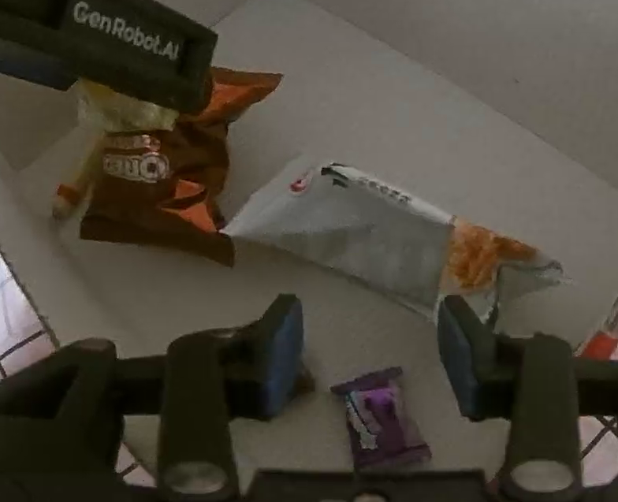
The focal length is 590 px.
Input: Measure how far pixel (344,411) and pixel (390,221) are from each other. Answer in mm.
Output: 76 millimetres
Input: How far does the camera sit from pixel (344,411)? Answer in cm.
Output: 22.3 centimetres
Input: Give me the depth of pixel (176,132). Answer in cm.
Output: 22.6 centimetres
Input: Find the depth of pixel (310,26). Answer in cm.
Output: 31.8 centimetres
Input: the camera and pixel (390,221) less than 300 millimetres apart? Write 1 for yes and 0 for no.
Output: 1
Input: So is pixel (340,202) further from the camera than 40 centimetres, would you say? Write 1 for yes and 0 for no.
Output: 0
